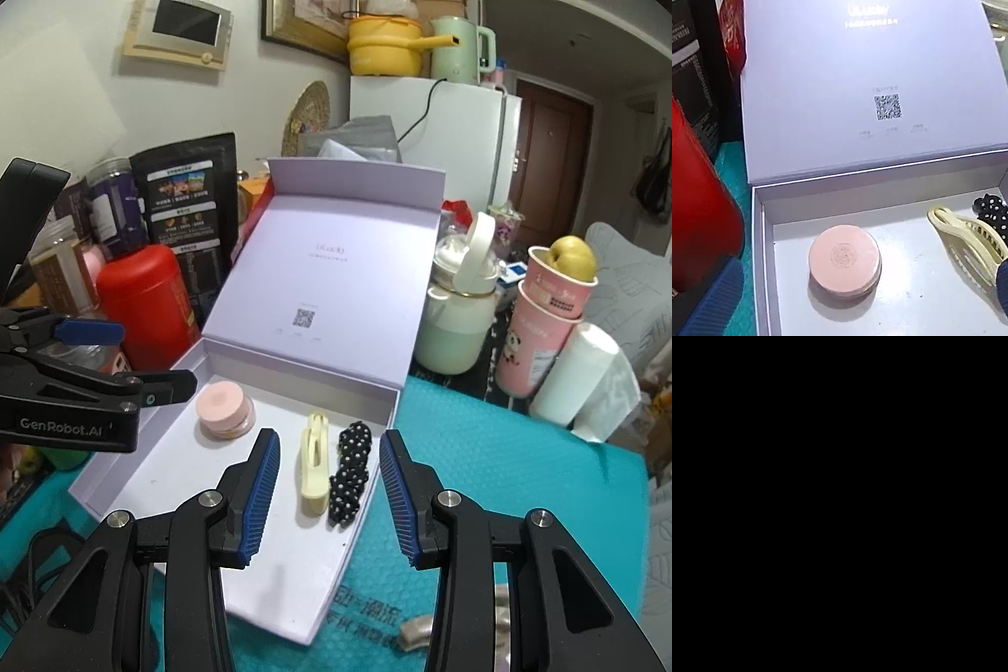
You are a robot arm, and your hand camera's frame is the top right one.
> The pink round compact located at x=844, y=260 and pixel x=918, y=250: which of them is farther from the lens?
pixel x=918, y=250
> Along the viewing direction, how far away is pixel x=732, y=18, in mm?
263 mm
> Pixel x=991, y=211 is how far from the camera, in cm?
26.1 cm
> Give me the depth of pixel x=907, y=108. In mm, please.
255 mm
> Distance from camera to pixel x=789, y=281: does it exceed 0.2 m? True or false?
true
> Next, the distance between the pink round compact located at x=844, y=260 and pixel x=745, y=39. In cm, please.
18.9 cm
